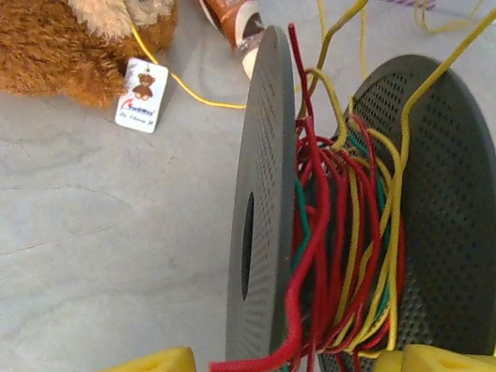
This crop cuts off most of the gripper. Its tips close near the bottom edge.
Based on this wrist cam shot, is the tag near <140, 93> left of where the TCP is now? Answer yes or no.
yes

How much reach is still needed along the approach axis to get level with the tag near <140, 93>? Reply in plain English.
Around 9.8in to go.

In the gripper's frame of reference, is the tag near <140, 93> up or down from the jaws' axis, and how much? Reply in plain English.
Target offset 1.5in up.

